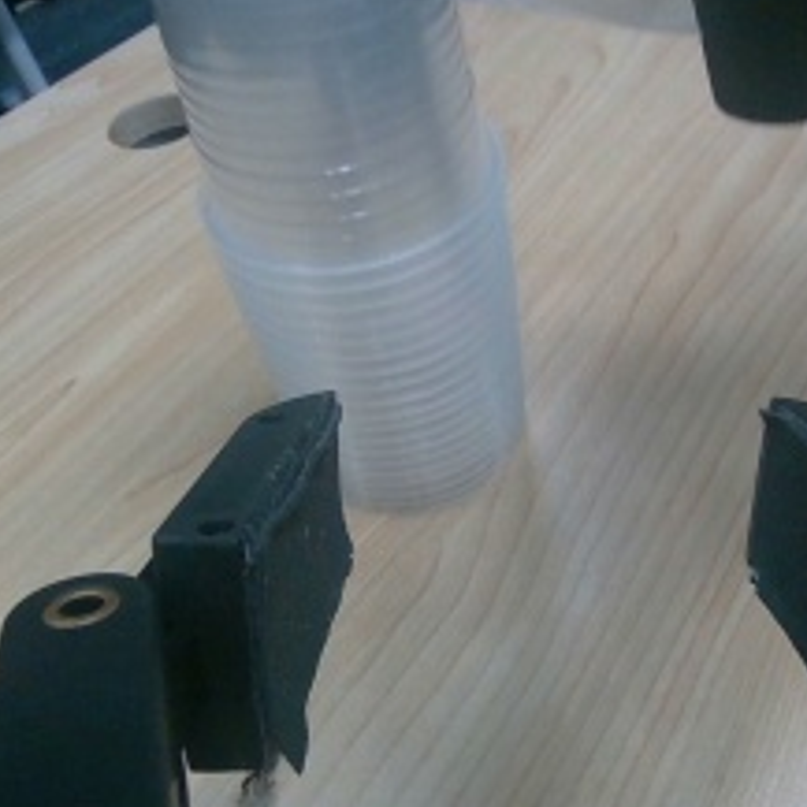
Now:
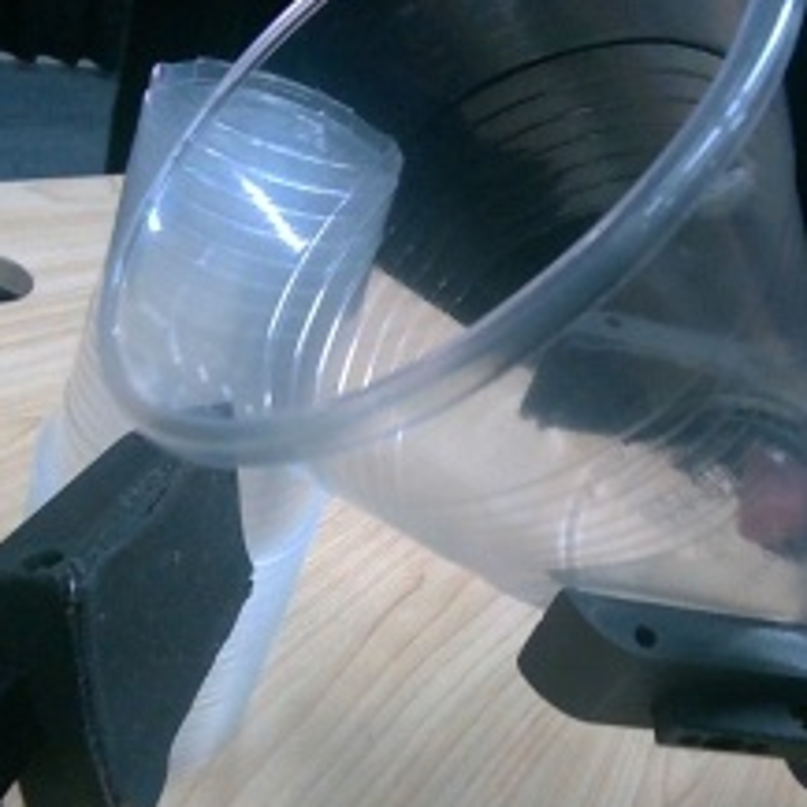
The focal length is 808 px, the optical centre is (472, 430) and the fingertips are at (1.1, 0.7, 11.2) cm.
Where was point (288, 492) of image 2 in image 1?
[456, 130]
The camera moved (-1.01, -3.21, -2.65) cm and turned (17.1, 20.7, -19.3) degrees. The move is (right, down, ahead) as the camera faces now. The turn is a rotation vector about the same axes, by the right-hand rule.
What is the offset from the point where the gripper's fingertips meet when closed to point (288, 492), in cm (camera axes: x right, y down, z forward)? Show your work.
Match in image 1: (456, 130)
Lens distortion: small
Corrected for the turn = (456, 130) rotated by (-17.1, -20.7, 19.3) degrees = (226, 335)
Parallax in y = 335 − 492 = -157 px
Pixels from centre = 335 − 430 = -95 px
Depth = (focal length × move down − pixels from centre × move ahead) ÷ parallax = (808 × (-3.21) − (-95) × (-2.65)) ÷ (-157) = (-2593.68 − 251.75) ÷ (-157) = -2845.43 ÷ (-157) = 18.1 cm
Right of the camera = (x − centre x) × depth ÷ focal length = (288 − 472) × 18.1 ÷ 808 = -4.1 cm
Down from the camera = (y − centre y) × depth ÷ focal length = (492 − 430) × 18.1 ÷ 808 = 1.4 cm
From the fingertips = (right, down, depth) − fingertips = (-4.1, 1.4, 18.1) − (1.1, 0.7, 11.2) = (-5.2, 0.7, 6.9) cm
Would closing now pinch that exact spot? no
